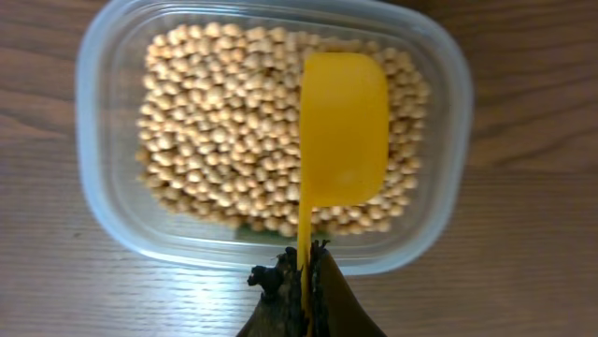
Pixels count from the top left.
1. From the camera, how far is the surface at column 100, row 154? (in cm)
12.5cm
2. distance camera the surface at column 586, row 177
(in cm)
21.4cm
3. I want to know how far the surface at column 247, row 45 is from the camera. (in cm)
13.4cm
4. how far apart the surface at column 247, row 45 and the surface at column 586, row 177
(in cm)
25.0cm
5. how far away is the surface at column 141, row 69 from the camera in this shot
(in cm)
13.4cm
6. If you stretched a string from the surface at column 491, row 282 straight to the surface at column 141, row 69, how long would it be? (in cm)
27.1cm
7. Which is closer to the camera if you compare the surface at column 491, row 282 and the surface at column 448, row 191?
the surface at column 448, row 191
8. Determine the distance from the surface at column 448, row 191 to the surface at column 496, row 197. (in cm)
10.9cm
